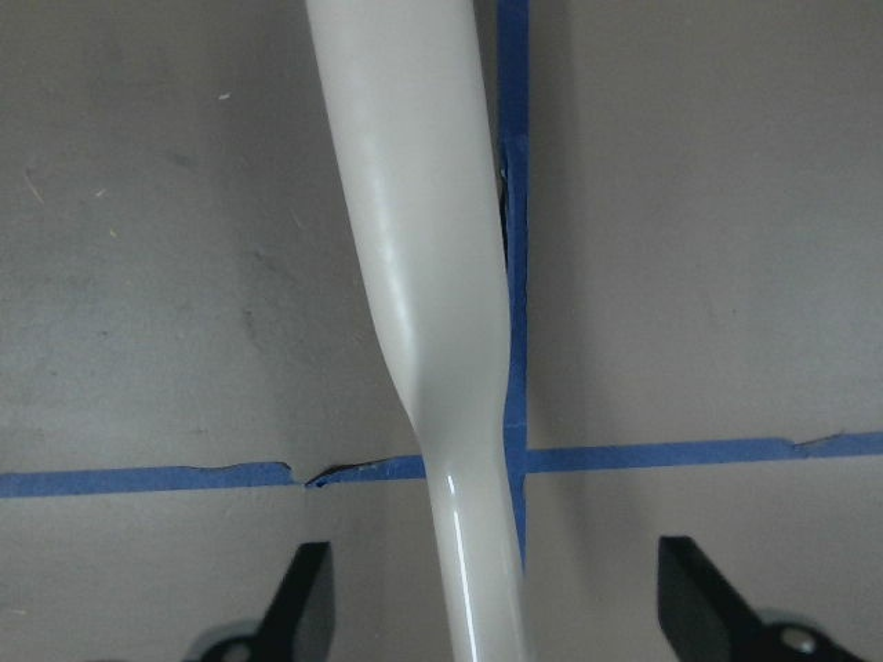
how far r the fingers from the brush handle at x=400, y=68
Answer:
0.123 m
